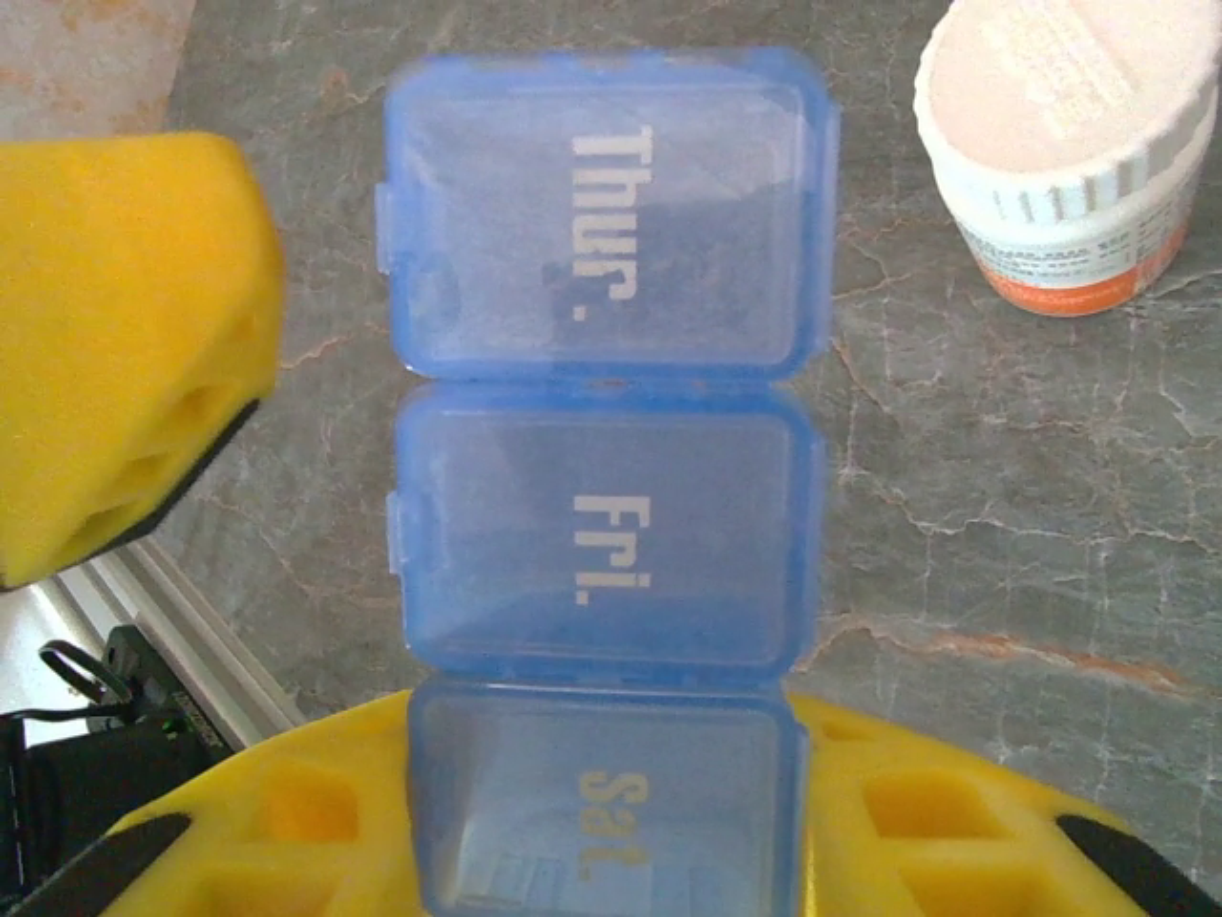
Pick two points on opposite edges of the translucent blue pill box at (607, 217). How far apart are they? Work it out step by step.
True span ≈ 2.7 cm
Opposite edges: (607, 56), (607, 375)
Apparent span = 375 - 56 = 319 px
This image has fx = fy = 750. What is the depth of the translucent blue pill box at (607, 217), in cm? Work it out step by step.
Distance = focal length · true span / apparent span = 750 · 2.7 / 319 = 6.3 cm
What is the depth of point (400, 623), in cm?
30.6
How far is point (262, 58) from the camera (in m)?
0.402
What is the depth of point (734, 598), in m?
0.069
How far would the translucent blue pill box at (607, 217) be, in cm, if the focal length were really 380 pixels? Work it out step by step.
Distance = focal length · true span / apparent span = 380 · 2.7 / 319 = 3.2 cm
